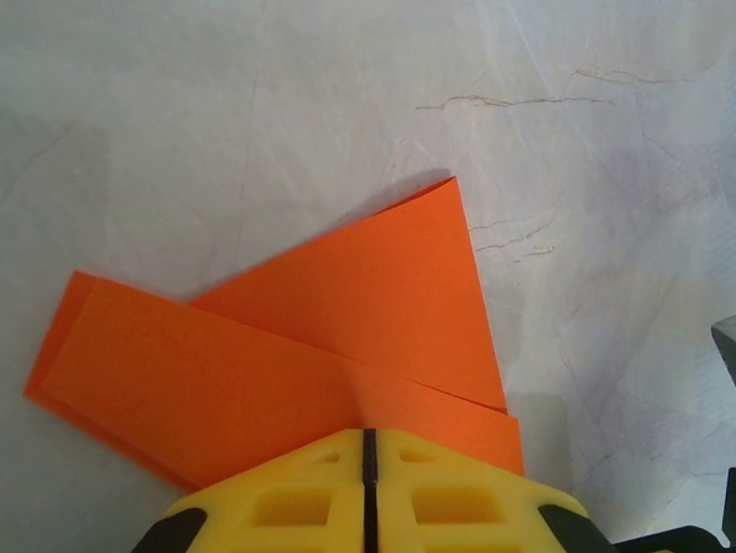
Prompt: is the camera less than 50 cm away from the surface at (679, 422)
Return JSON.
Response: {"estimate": true}

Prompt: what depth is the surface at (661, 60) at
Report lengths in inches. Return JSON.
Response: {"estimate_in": 5.8}

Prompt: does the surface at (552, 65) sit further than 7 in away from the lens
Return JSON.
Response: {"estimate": false}

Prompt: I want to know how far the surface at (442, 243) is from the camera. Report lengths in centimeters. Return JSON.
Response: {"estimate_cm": 9.9}

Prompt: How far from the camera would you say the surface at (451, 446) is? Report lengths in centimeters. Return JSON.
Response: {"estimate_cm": 10.8}

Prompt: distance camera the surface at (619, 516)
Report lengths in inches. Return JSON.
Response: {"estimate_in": 6.8}

